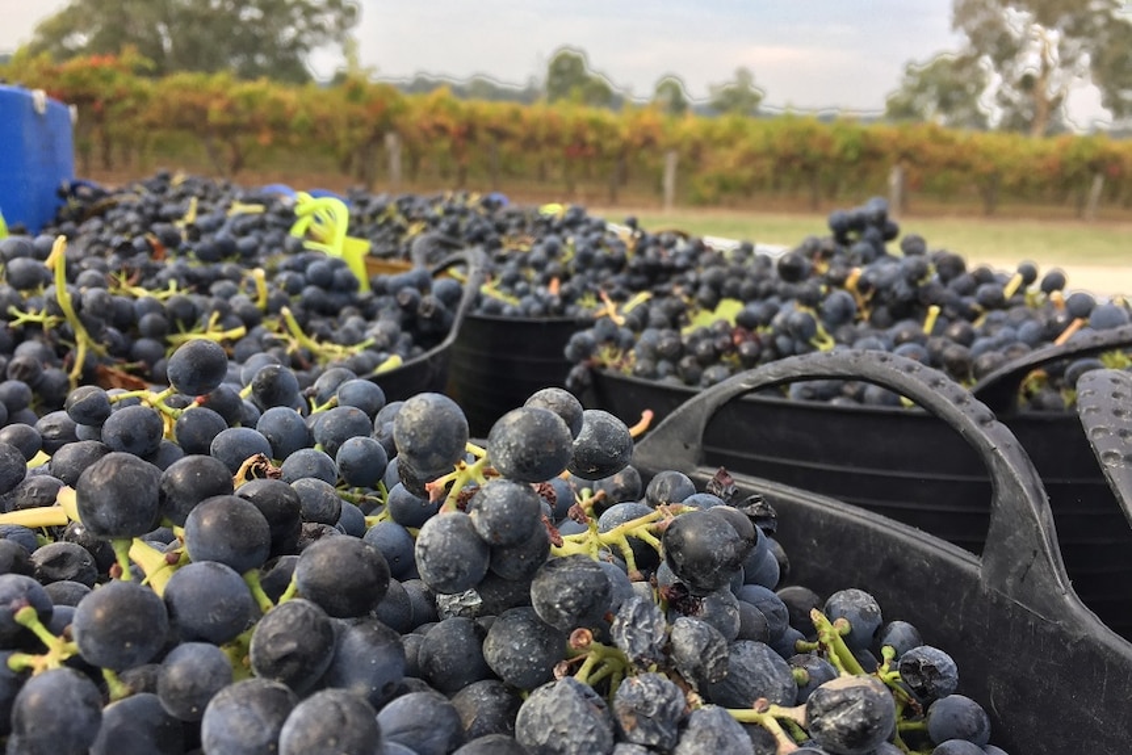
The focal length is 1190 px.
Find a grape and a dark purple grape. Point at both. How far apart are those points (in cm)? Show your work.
Grape: pixel (753, 678), depth ≈ 22.7 cm
Dark purple grape: pixel (293, 645), depth ≈ 19.9 cm
Difference in the image plane ≈ 8.2 cm
Depth difference = 22.7 − 19.9 = 2.8 cm
Distance = √(difference in the image plane² + depth difference²) = √(8.2² + 2.8²) = 8.7 cm
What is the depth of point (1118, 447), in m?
0.264
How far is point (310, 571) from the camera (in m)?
0.209
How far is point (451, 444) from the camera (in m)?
0.222
